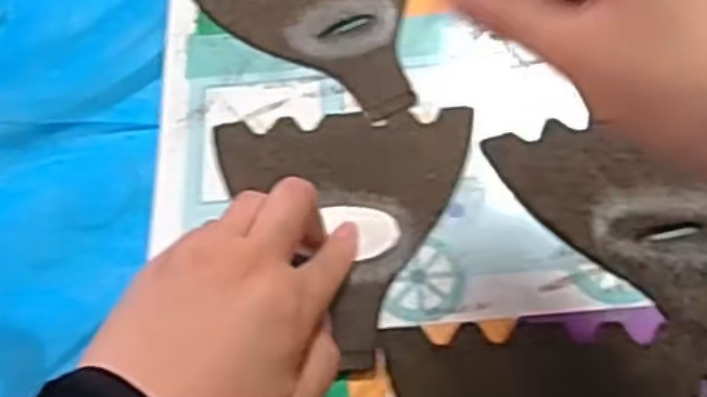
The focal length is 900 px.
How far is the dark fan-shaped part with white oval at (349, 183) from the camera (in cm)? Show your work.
Edges: (344, 113), (344, 373)
Physical span ≈ 11.8 cm
Apparent span = 373 - 113 = 260 px
Distance from the camera = focal length * physical span / apparent span = 900 * 11.8 / 260 = 40.8 cm
